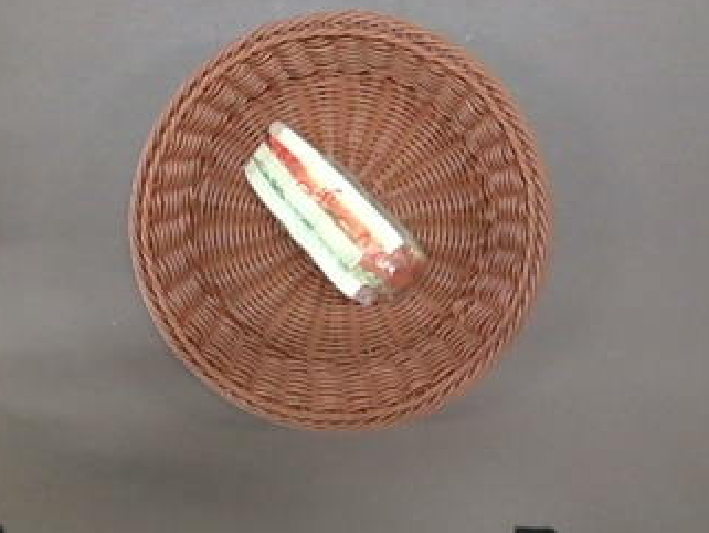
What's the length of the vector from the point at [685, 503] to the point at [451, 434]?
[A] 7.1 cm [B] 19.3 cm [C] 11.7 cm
B

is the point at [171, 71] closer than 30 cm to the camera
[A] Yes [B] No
B

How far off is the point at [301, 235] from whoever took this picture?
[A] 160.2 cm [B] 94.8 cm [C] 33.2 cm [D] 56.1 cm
D

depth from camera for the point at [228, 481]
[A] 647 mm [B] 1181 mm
A

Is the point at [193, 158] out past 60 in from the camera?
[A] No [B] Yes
A

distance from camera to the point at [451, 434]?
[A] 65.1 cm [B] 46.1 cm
A

